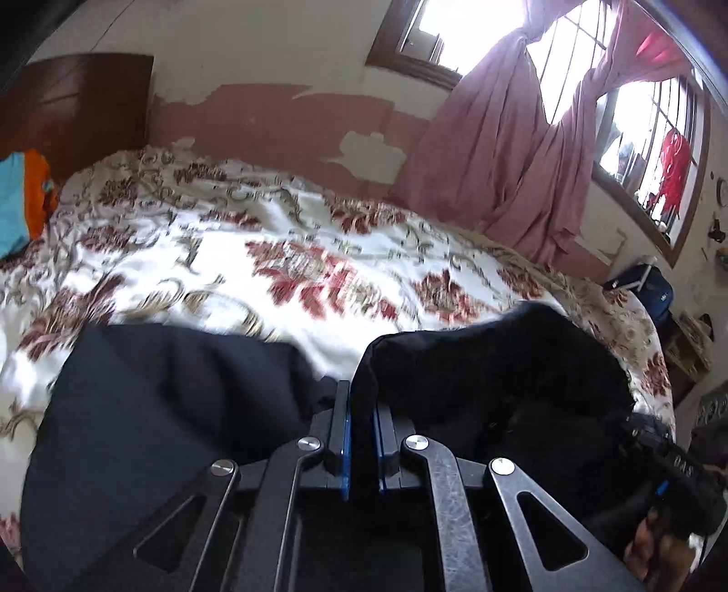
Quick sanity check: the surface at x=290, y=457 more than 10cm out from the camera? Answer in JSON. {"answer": false}
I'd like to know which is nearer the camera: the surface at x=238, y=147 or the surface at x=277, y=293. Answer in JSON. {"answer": "surface at x=277, y=293"}
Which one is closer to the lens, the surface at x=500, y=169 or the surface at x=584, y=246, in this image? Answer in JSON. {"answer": "surface at x=500, y=169"}
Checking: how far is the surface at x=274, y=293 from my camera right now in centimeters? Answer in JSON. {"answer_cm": 25.8}
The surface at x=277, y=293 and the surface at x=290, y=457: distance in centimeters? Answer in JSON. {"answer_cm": 20.9}
